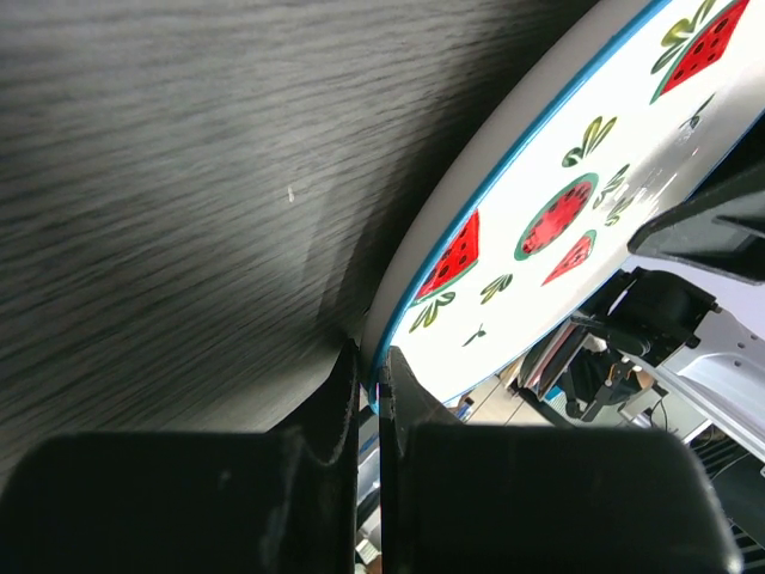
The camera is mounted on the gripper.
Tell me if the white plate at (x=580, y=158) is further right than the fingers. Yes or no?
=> yes
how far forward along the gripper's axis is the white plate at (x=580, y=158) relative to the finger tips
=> 42 millimetres more.
